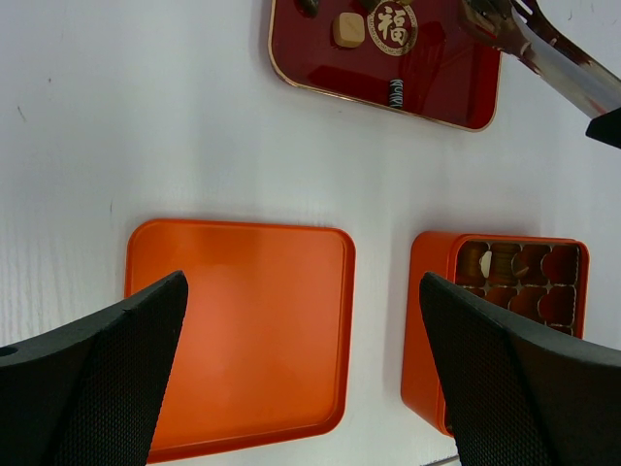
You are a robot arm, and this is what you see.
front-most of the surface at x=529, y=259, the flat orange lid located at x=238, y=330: flat orange lid located at x=238, y=330
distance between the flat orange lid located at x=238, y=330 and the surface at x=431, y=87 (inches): 11
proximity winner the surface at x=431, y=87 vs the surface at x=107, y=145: surface at x=107, y=145
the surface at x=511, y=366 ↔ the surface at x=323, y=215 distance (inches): 10
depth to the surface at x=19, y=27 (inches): 10
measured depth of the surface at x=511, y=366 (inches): 3
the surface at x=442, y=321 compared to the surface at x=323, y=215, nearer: surface at x=442, y=321
